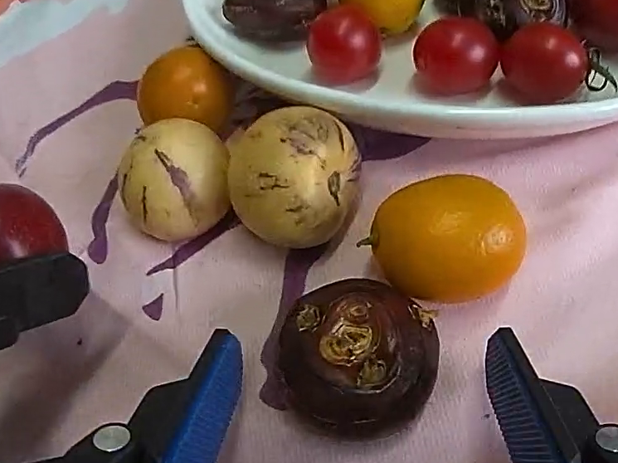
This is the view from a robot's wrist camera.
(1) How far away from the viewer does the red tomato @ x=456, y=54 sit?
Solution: Maybe 170 mm.
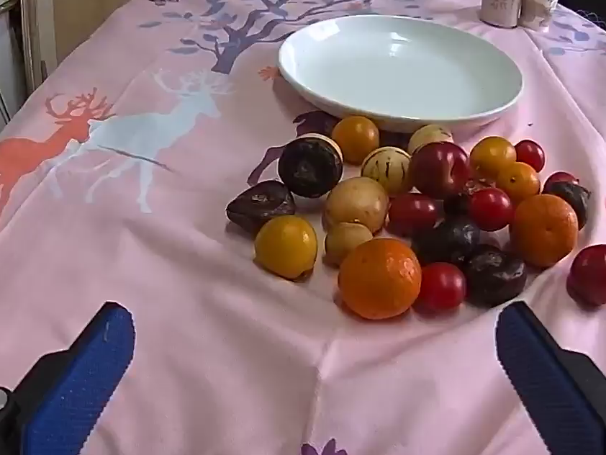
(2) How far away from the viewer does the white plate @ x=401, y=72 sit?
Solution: Maybe 477 mm.
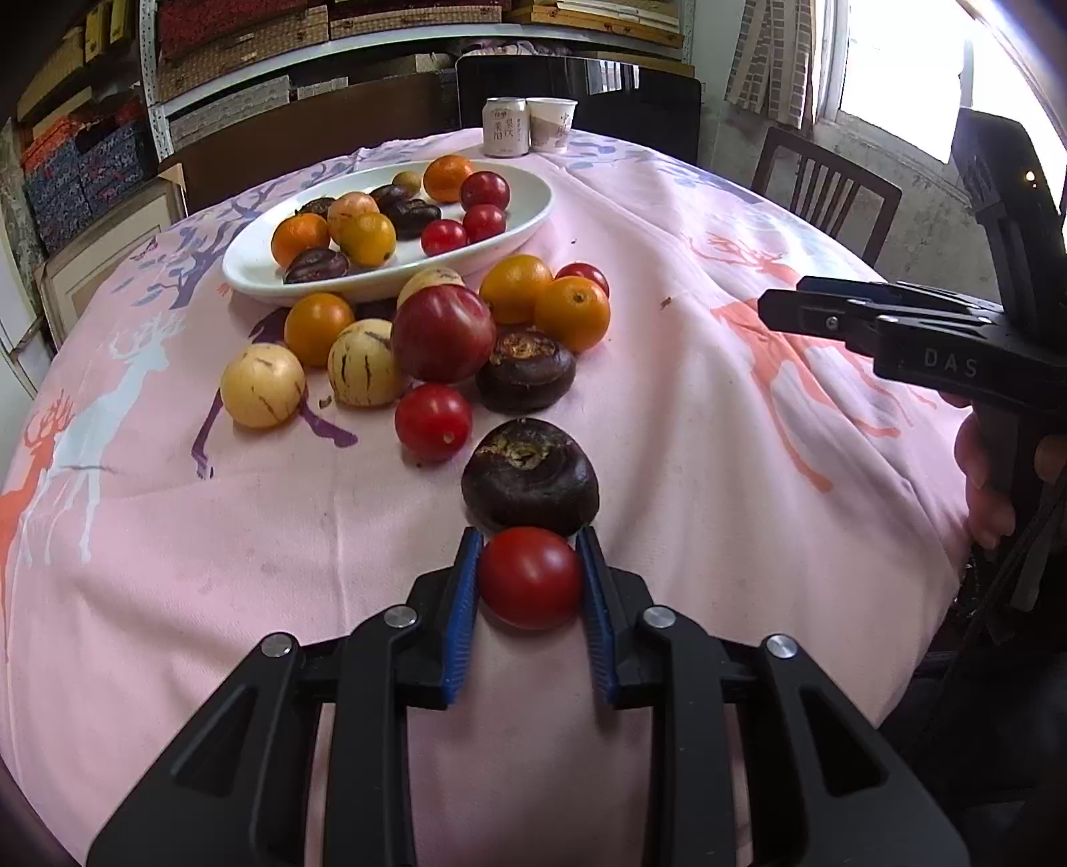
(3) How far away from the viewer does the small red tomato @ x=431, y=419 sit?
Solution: Maybe 141 mm.
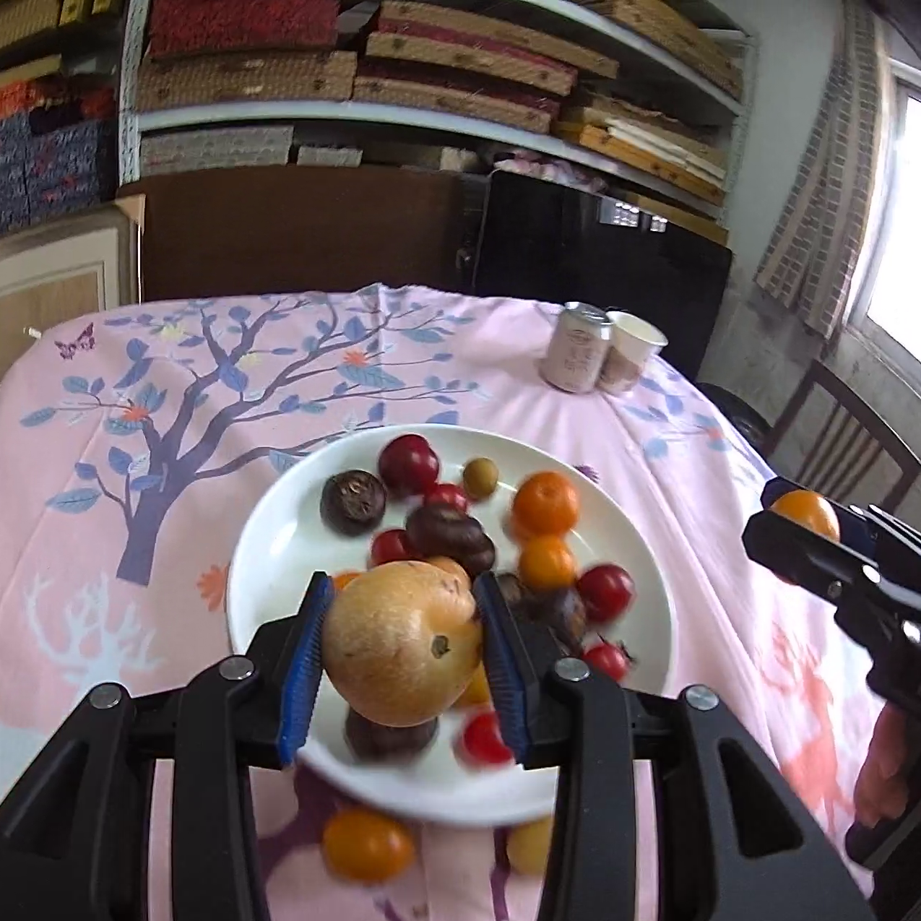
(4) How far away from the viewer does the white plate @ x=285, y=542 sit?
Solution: Maybe 250 mm.
